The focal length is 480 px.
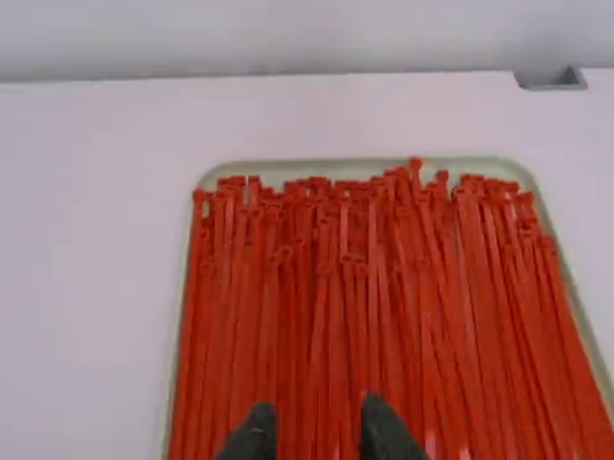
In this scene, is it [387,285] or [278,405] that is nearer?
[278,405]

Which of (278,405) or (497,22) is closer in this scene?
(278,405)

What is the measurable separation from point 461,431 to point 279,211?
0.605 ft

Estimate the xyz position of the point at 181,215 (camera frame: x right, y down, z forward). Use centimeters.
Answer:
(-9.4, -1.1, 36.0)

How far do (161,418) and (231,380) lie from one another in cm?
4.4

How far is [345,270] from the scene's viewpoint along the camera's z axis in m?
0.316

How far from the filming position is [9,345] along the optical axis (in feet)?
0.983

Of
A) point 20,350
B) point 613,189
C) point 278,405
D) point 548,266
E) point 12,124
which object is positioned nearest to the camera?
point 278,405

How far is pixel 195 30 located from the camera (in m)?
0.448

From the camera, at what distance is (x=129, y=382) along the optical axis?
28.5 centimetres

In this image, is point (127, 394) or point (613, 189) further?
point (613, 189)

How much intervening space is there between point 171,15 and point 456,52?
27.0cm

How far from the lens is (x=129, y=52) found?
0.463 meters

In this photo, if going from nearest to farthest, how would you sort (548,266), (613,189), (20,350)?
(20,350)
(548,266)
(613,189)

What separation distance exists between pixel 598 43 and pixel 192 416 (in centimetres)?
49.7

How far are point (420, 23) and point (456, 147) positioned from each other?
0.131 m

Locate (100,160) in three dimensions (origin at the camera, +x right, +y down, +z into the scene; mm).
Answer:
(-169, -57, 396)

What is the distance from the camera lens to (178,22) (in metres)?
0.442

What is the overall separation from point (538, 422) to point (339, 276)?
0.476 ft

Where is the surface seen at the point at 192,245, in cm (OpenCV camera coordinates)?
(-8.0, 1.1, 33.5)

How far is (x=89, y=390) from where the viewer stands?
0.282m

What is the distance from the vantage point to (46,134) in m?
0.414

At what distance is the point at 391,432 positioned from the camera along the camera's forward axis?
0.080 metres
